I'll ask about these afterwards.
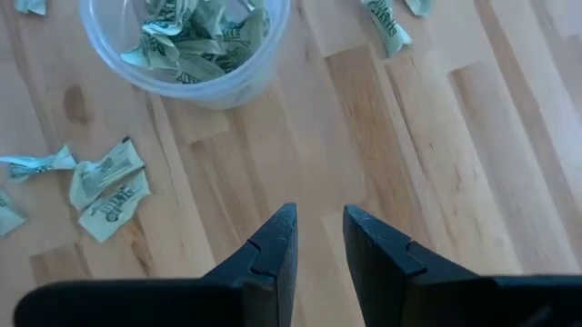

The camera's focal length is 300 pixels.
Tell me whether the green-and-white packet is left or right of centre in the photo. Left
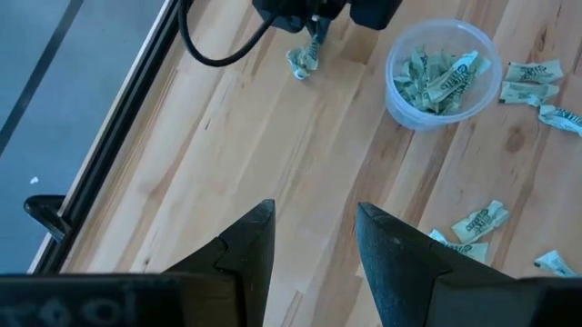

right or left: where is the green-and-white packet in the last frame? Right
